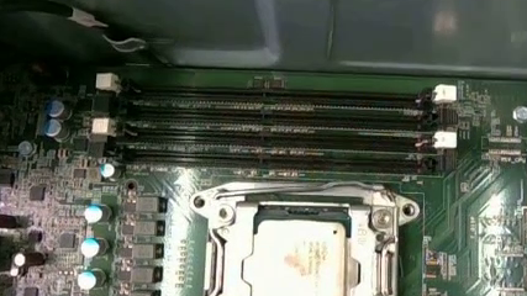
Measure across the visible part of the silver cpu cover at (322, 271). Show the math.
Physical size: about 8.3 cm
Edges: (207, 270), (397, 272)
Size in the image = sqrt((397 - 207)^2 + (272 - 270)^2) = 190 px
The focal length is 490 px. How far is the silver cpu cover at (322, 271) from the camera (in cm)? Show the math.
Depth = focal length * physical size / size in the image = 490 * 8.3 / 190 = 21.4 cm
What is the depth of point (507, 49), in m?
0.202
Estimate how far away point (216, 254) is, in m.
0.213
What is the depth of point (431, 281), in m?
0.216
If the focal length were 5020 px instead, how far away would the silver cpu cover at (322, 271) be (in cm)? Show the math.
Depth = focal length * physical size / size in the image = 5020 * 8.3 / 190 = 219.3 cm
